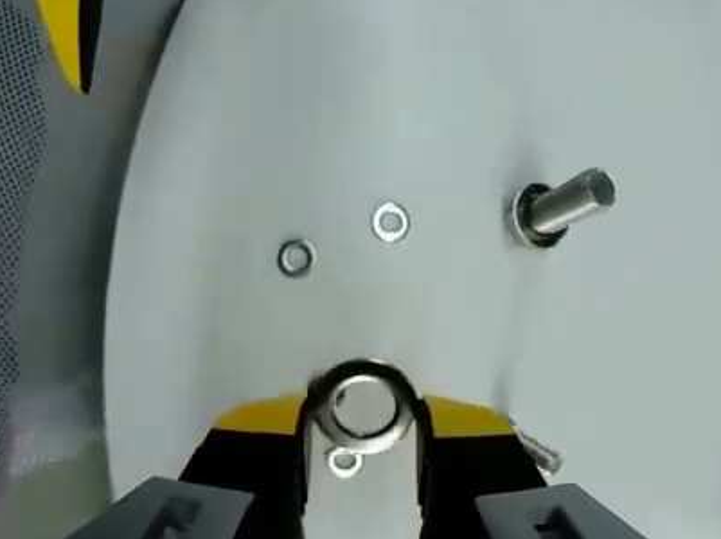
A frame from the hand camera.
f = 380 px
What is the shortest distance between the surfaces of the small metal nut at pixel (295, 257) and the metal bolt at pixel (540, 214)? ~9.9 centimeters.
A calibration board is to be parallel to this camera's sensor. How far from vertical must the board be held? ~84 degrees.
